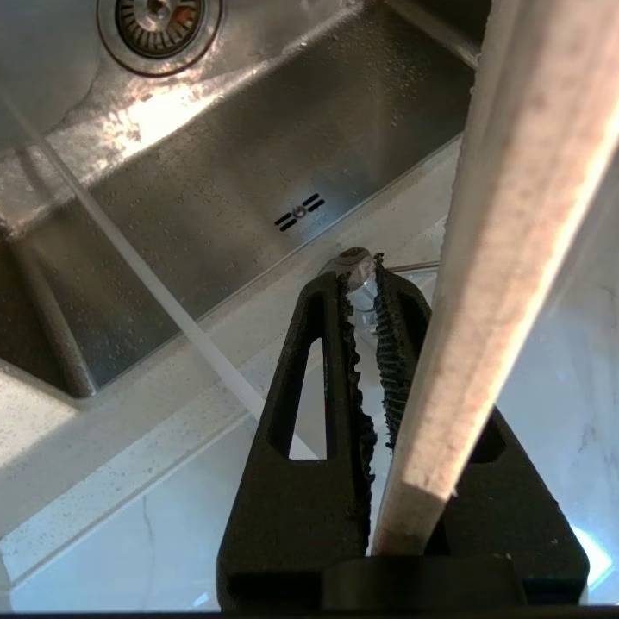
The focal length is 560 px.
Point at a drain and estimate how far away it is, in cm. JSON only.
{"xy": [156, 29], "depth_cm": 49.9}
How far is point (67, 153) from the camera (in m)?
0.527
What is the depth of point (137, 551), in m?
0.518
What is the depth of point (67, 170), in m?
0.535
